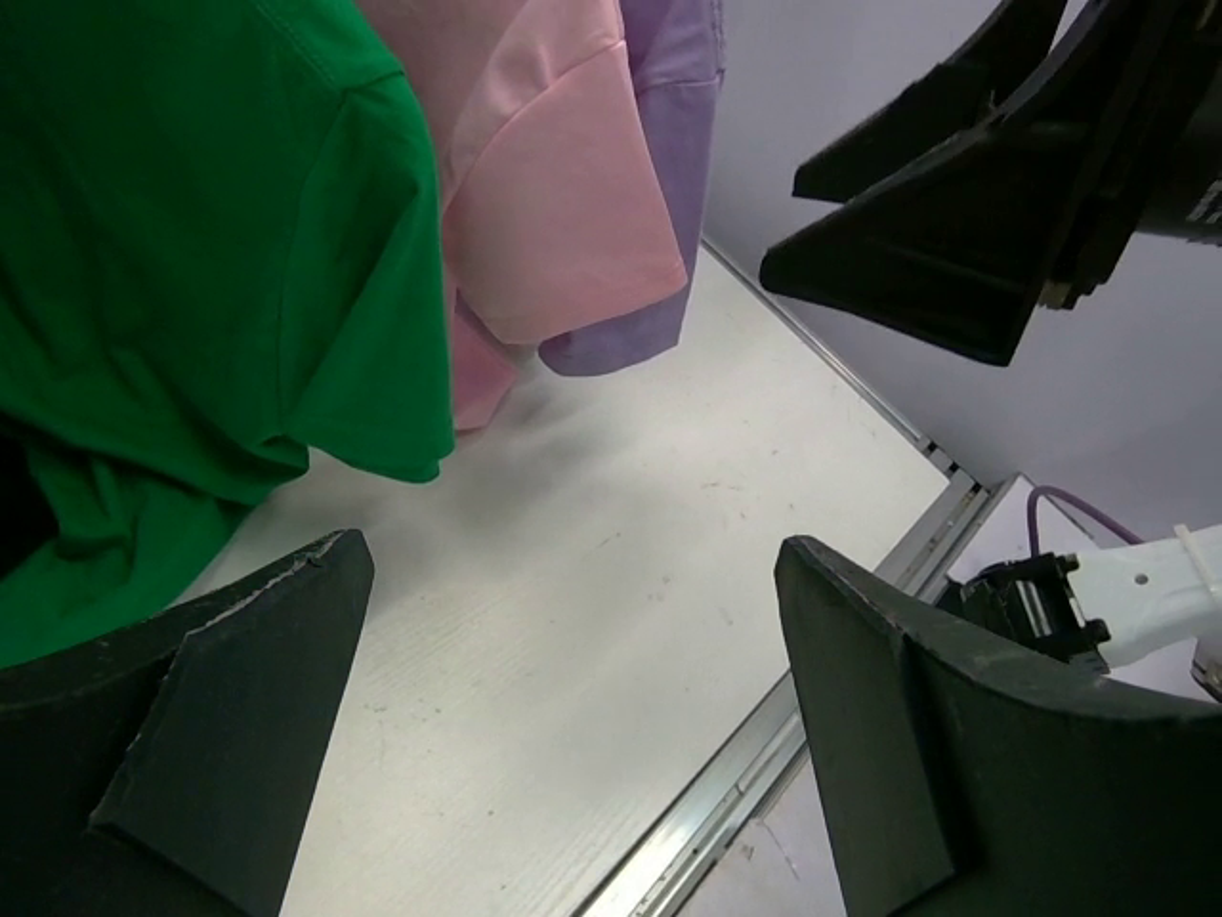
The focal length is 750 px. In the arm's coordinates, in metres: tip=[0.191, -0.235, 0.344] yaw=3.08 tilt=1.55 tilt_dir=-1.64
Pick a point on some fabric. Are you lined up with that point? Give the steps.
Fabric: at (676, 58)
Where the gripper would land if it went straight down: (367, 858)
Error right in the picture ≈ 0.055 m
Error up in the picture ≈ 0.322 m
Picture right, in the arm's axes = (cos(yaw), sin(yaw)) = (cos(3.08), sin(3.08)) = (-0.998, 0.062)
Picture up, in the arm's axes = (-sin(yaw), cos(yaw)) = (-0.062, -0.998)
Move = error right × picture right + error up × picture up = 0.055 × (-0.998, 0.062) + 0.322 × (-0.062, -0.998) = (-0.075, -0.318) m
Goal = tip + move = (0.191, -0.235) + (-0.075, -0.318) = (0.116, -0.553) m
Distance to move = √((-0.075)² + (-0.318)²) = 0.327 m
Lined up (within 0.02 m)? 0.327 ≥ 0.02, so no
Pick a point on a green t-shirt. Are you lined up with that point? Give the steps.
Green t-shirt: at (222, 237)
Where the gripper would land if it went straight down: (367, 858)
Error right in the picture ≈ -0.124 m
Error up in the picture ≈ 0.188 m
Picture right, in the arm's axes = (cos(yaw), sin(yaw)) = (cos(3.08), sin(3.08)) = (-0.998, 0.062)
Picture up, in the arm's axes = (-sin(yaw), cos(yaw)) = (-0.062, -0.998)
Move = error right × picture right + error up × picture up = -0.124 × (-0.998, 0.062) + 0.188 × (-0.062, -0.998) = (0.112, -0.195) m
Goal = tip + move = (0.191, -0.235) + (0.112, -0.195) = (0.303, -0.430) m
Distance to move = √(0.112² + (-0.195)²) = 0.225 m
Lined up (within 0.02 m)? 0.225 ≥ 0.02, so no
